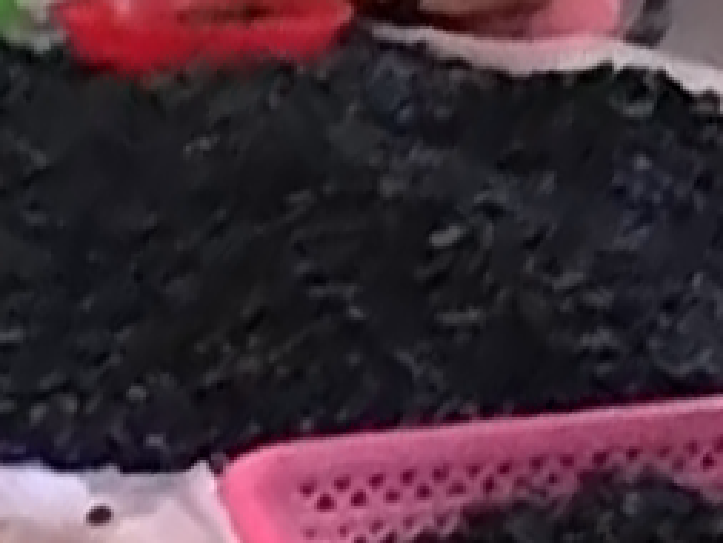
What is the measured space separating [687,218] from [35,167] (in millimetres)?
393

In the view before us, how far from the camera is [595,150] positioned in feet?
4.42

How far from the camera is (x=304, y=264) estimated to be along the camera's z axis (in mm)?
1130

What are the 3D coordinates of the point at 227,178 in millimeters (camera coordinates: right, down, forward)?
(-73, -50, 1187)

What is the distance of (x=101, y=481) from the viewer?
1012 millimetres

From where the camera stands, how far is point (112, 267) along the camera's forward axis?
3.791 feet

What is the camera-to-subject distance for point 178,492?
99.7 cm

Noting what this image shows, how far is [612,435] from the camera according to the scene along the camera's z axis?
924mm

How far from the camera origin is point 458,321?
1078 millimetres

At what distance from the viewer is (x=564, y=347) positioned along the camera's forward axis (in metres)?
1.04

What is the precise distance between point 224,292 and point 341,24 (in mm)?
594

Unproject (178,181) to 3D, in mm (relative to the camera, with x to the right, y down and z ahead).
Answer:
(-101, -49, 1199)

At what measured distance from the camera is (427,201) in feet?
3.63

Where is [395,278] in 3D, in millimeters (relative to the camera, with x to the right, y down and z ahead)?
(17, 4, 1108)

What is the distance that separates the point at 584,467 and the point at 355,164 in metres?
0.29
